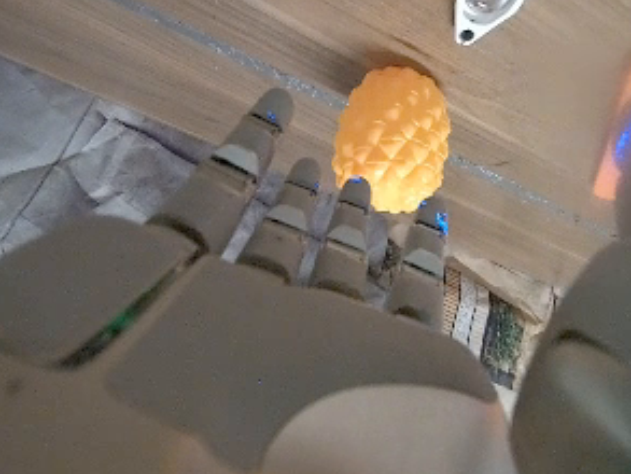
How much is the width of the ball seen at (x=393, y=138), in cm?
Somewhere near 7.6 centimetres.

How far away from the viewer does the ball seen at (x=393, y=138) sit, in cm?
It's 31.4 centimetres away.

